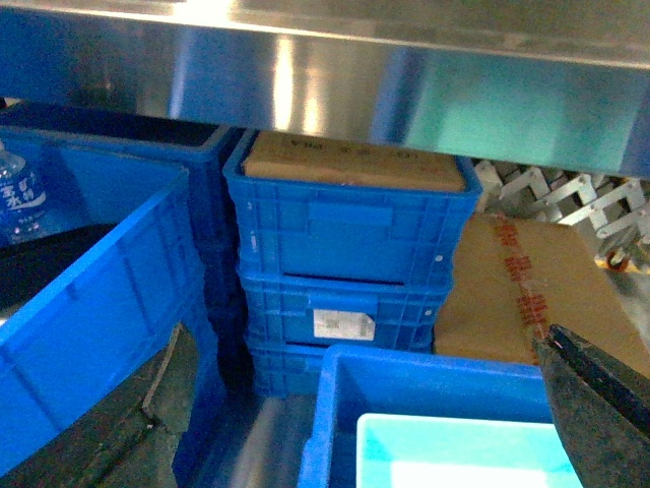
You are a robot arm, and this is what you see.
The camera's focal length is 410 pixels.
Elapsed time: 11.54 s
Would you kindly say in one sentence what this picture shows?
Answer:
The picture shows blue plastic crates, some stacked, with brown cardboard nearby and a shiny metal surface across the top.
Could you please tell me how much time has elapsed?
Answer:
11.54 s
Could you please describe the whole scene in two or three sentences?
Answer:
Several blue plastic crates fill the view, with a stack in the middle and an open one at the front holding something pale and flat. A brown cardboard item with a red strip of markings sits to the right, and a clear plastic object is at the left edge. A shiny metal surface runs across the top, and dark, textured gripper fingers reach in from both lower sides.
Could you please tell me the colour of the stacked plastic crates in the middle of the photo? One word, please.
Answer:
Blue
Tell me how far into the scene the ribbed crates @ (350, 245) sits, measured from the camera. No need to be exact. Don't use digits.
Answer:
fifty-five centimetres
